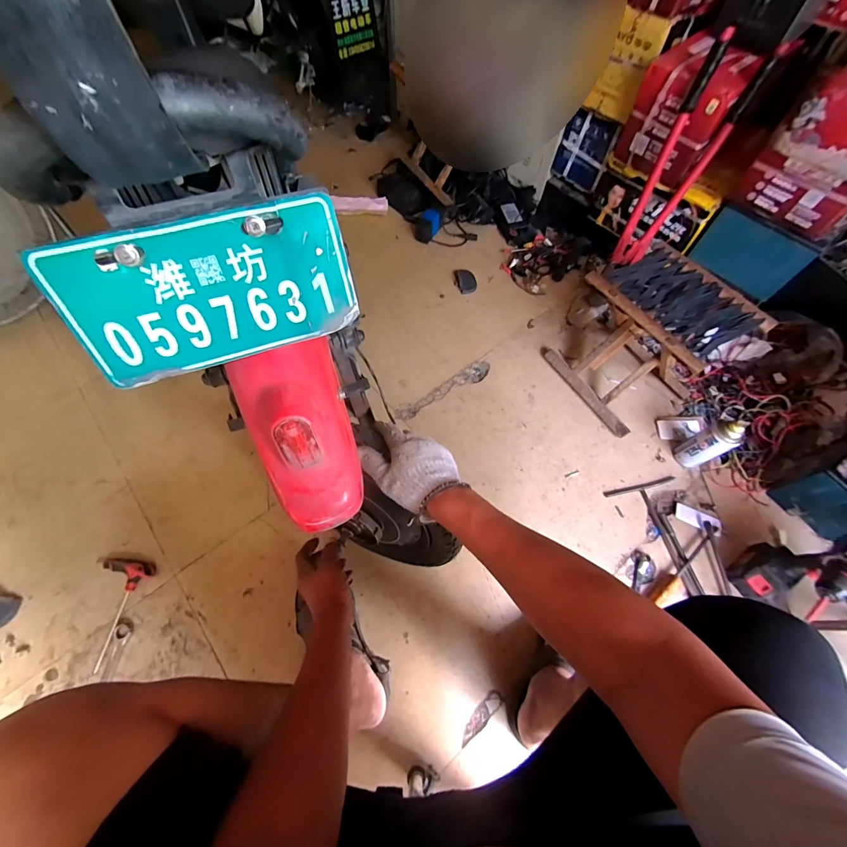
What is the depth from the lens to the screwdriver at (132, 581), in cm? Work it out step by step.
Edge pixels: (112, 556), (100, 680)
Real span across the view ≈ 24.2 cm
Span in pixels = √((112 − 100)² + (680 − 556)²) = 125 px
Focal length ≈ 370 px
Distance = focal length × real span ÷ span in pixels = 370 × 24.2 ÷ 125 = 71.6 cm
